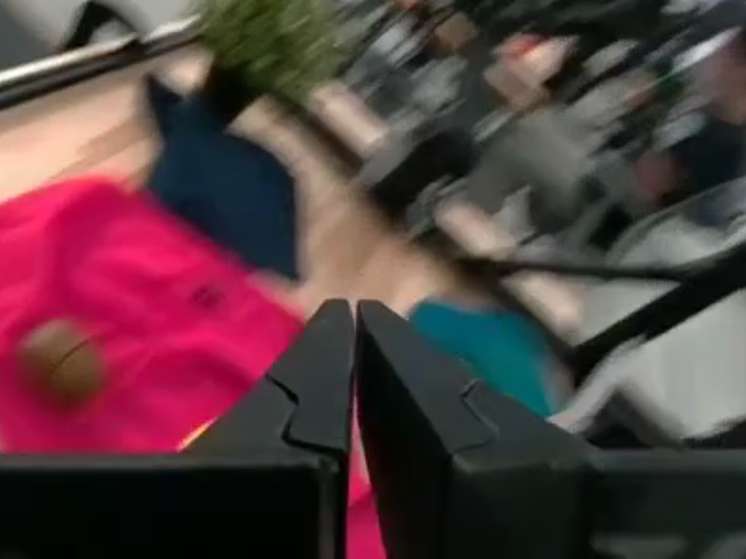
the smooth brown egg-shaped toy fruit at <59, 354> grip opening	0.063m
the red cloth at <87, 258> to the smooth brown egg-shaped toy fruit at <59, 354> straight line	0.133m
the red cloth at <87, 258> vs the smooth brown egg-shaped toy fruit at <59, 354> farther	the red cloth
